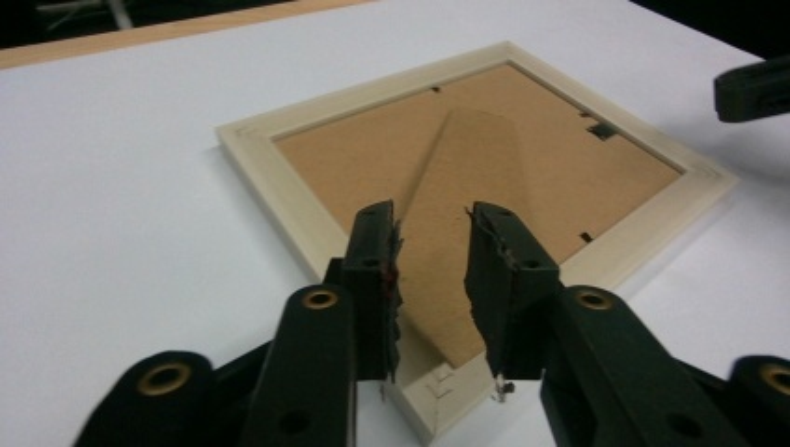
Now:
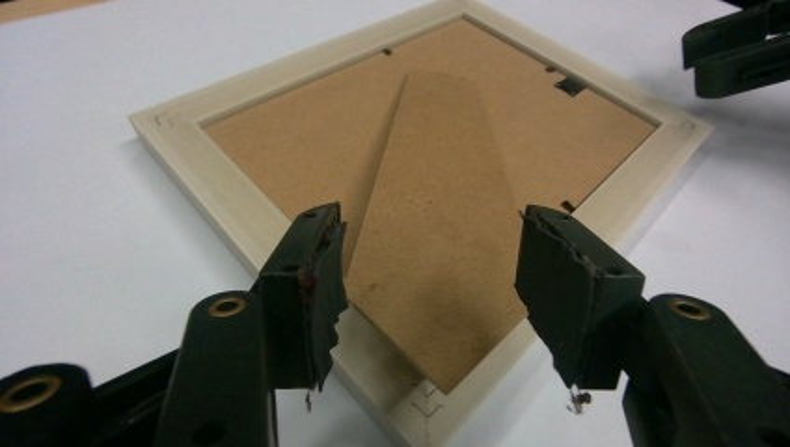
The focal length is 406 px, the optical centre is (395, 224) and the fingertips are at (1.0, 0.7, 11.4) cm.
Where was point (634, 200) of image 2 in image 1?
[650, 237]
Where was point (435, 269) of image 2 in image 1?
[456, 272]
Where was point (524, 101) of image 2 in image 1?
[556, 141]
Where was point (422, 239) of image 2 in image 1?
[448, 247]
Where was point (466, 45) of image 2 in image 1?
[508, 88]
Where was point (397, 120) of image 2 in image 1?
[438, 148]
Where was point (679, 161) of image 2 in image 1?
[700, 206]
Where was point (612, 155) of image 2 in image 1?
[634, 196]
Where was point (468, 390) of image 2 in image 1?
[475, 382]
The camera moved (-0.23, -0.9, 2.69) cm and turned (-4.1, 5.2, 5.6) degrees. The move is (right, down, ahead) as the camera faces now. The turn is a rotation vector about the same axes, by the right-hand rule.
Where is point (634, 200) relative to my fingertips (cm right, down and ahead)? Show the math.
Match in image 1: (650, 237)
Lens distortion: small
With the camera's turn undone = (650, 237) rotated by (4.1, -5.2, -5.6) degrees = (600, 186)
Parallax in x = 600 − 634 = -34 px
Pixels from centre = 600 − 395 = 205 px
Depth = (focal length × move right − pixels from centre × move ahead) / parallax = (406 × (-0.23) − 205 × 2.69) / (-34) = (-93.38 − 551.45) / (-34) = -644.83 / (-34) = 19.0 cm
Right of the camera = (x − centre x) × depth / focal length = (634 − 395) × 19.0 / 406 = 11.2 cm
Down from the camera = (y − centre y) × depth / focal length = (200 − 224) × 19.0 / 406 = -1.1 cm
From the fingertips = (right, down, depth) − fingertips = (11.2, -1.1, 19.0) − (1.0, 0.7, 11.4) = (10.2, -1.8, 7.6) cm
Would closing now pinch that exact spot? no
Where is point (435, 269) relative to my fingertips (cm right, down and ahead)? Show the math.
Match in image 1: (456, 272)
Lens distortion: small
With the camera's turn undone = (456, 272) rotated by (4.1, -5.2, -5.6) degrees = (421, 238)
Parallax in y = 238 − 269 = -31 px
Pixels from centre = 238 − 224 = 14 px
Depth = (focal length × move down − pixels from centre × move ahead) / parallax = (406 × (-0.9) − 14 × 2.69) / (-31) = (-365.4 − 37.66) / (-31) = -403.06 / (-31) = 13.0 cm
Right of the camera = (x − centre x) × depth / focal length = (435 − 395) × 13.0 / 406 = 1.3 cm
Down from the camera = (y − centre y) × depth / focal length = (269 − 224) × 13.0 / 406 = 1.4 cm
From the fingertips = (right, down, depth) − fingertips = (1.3, 1.4, 13.0) − (1.0, 0.7, 11.4) = (0.3, 0.7, 1.6) cm
Would closing now pinch that exact spot? maybe
